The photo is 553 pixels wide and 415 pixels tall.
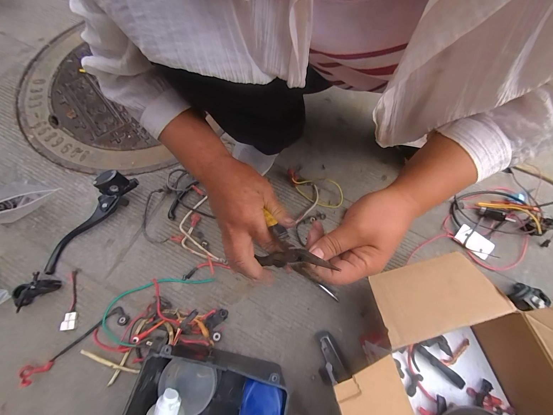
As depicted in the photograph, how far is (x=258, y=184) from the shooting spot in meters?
0.28

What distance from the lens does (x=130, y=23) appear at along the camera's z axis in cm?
16.9

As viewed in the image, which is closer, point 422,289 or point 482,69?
point 482,69

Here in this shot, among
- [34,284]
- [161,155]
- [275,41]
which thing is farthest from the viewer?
[161,155]

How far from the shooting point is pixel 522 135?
218mm

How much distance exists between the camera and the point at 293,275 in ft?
1.60

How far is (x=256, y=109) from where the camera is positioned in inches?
20.46

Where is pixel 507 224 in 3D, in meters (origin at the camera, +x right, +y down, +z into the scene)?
(0.507, 0.038, 0.535)

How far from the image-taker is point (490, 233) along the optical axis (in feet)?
1.75

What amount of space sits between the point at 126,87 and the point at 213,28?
6.95 inches

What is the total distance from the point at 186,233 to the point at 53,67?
26.25 inches

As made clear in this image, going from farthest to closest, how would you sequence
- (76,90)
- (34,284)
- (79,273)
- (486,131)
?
(76,90) → (79,273) → (34,284) → (486,131)

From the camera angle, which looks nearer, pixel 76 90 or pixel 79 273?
pixel 79 273

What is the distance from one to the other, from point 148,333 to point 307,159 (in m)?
0.48

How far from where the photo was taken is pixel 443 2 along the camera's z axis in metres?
0.13

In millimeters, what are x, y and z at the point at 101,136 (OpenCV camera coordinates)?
(-434, -176, 603)

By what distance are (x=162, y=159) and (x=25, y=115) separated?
395 millimetres

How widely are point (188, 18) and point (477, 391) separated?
64.0 centimetres

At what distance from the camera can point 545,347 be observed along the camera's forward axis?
339mm

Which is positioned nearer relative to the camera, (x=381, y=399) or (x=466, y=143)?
(x=466, y=143)

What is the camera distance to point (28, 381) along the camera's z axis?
0.40 metres

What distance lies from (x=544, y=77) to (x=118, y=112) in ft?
2.52

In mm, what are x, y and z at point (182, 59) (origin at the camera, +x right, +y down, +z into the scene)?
(-65, -102, 168)
